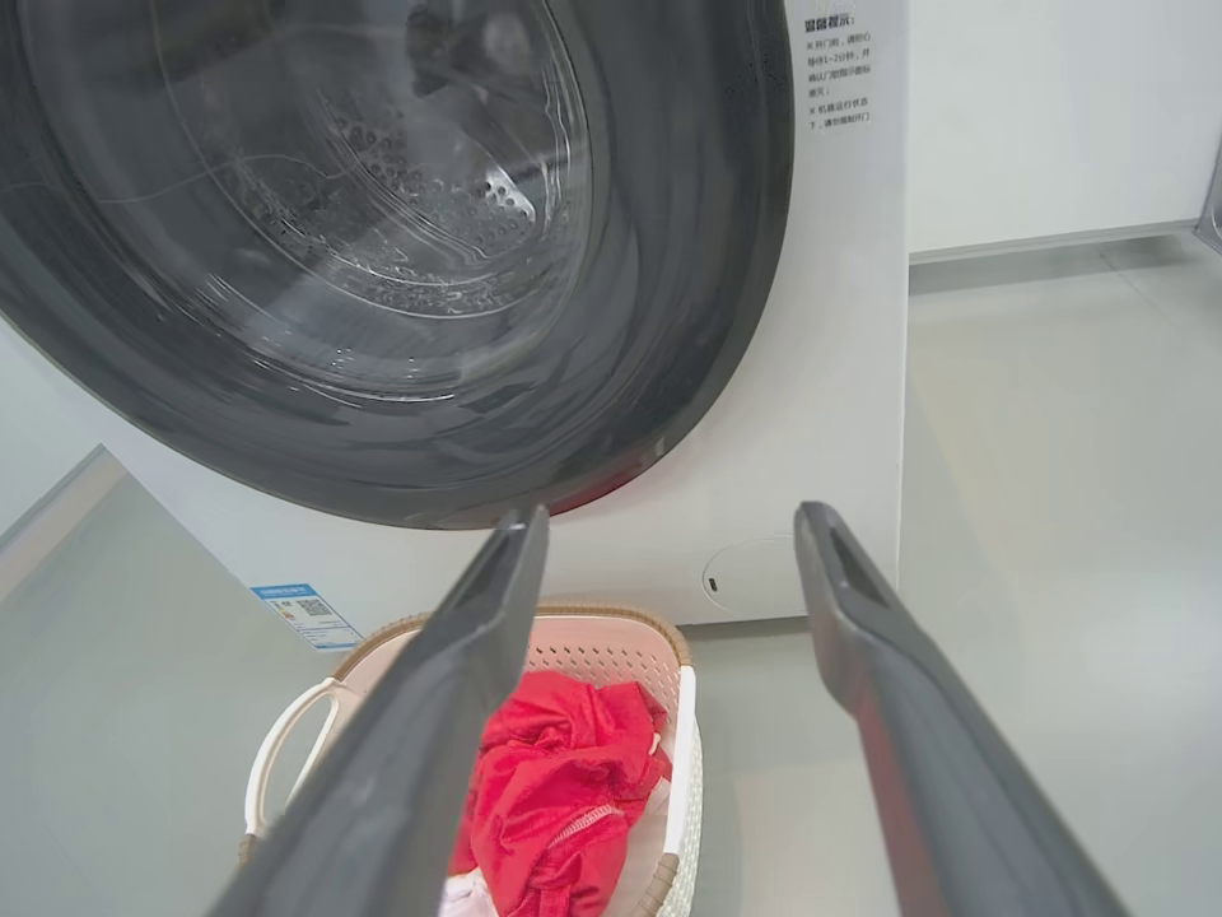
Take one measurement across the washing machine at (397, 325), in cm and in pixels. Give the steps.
Real span ≈ 55.7 cm
Opposite edges: (5, 325), (904, 325)
Span in pixels = 904 - 5 = 899 px
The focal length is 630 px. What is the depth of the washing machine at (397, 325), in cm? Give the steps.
Depth = focal length * real span / span in pixels = 630 * 55.7 / 899 = 39.0 cm
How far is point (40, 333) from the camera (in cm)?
37.8
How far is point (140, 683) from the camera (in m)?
0.754
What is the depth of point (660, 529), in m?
0.494
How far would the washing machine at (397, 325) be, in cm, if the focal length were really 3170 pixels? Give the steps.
Depth = focal length * real span / span in pixels = 3170 * 55.7 / 899 = 196.4 cm
